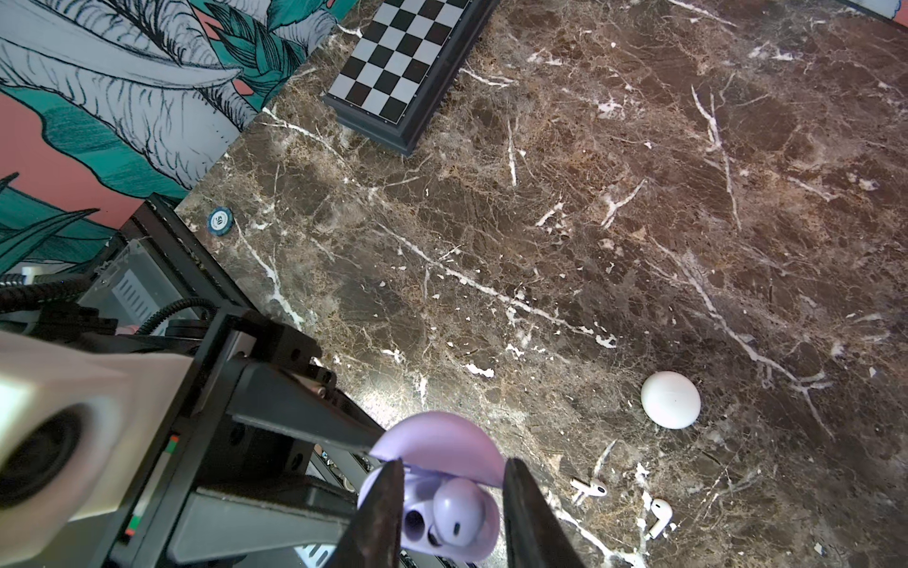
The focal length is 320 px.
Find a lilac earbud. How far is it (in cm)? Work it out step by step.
Position in the image: (458, 501)
Edges: (433, 512), (484, 512)
Apparent size = 484 − 433 = 51 px
Actual size ≈ 1.6 cm
Depth = focal length × actual size ÷ apparent size = 320 × 1.6 ÷ 51 = 10.0 cm
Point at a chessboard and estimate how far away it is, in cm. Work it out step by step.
Position in the image: (389, 87)
Edges: (364, 30), (452, 80)
Apparent size = √((452 − 364)² + (80 − 30)²) = 101 px
Actual size ≈ 13.2 cm
Depth = focal length × actual size ÷ apparent size = 320 × 13.2 ÷ 101 = 41.8 cm
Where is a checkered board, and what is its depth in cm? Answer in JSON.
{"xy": [408, 32], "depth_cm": 40.9}
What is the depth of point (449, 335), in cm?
36.6
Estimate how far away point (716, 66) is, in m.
0.37
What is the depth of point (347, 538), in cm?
6.4
